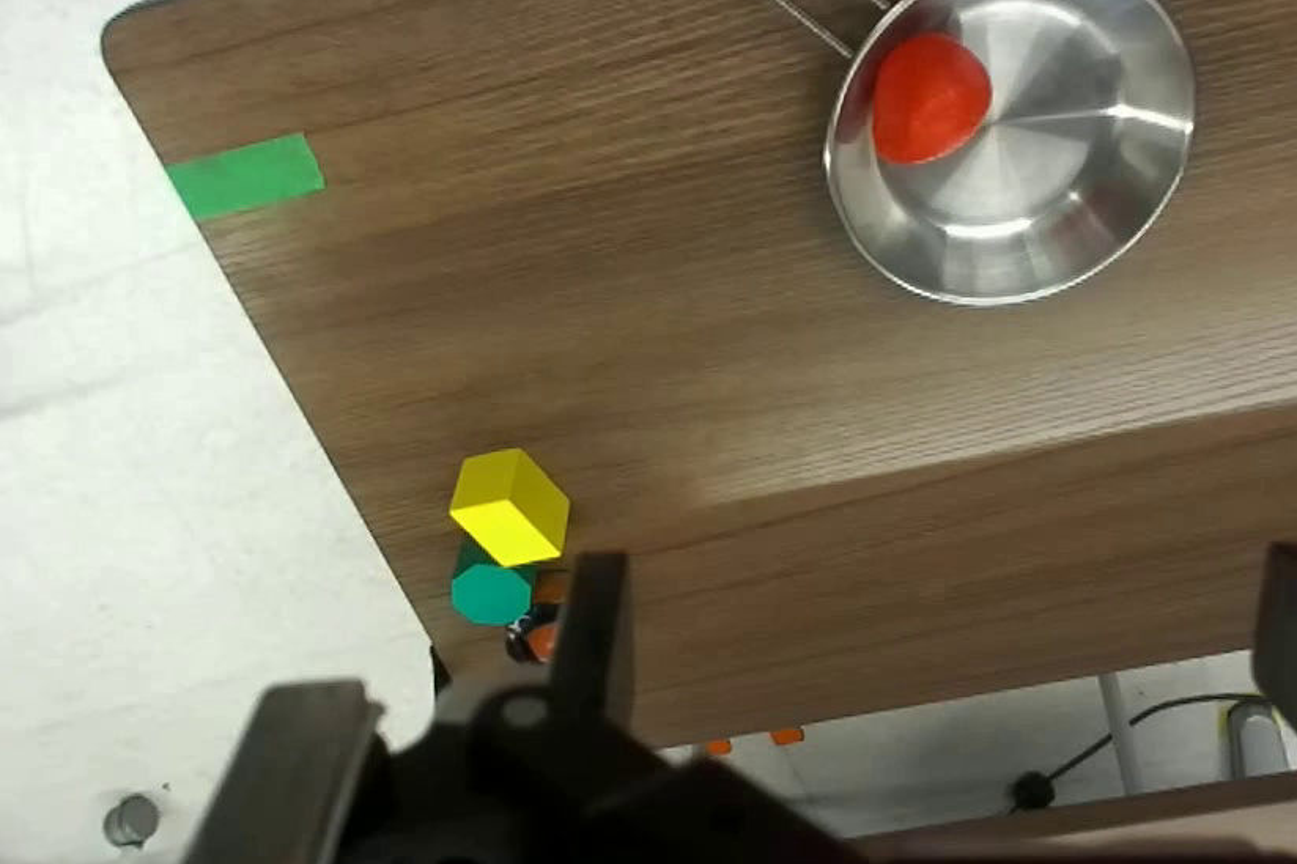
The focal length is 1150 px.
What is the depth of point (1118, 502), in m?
0.554
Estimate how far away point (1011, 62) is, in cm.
43.1
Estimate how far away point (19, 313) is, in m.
1.210
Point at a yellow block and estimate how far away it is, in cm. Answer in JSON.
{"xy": [509, 507], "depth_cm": 51.0}
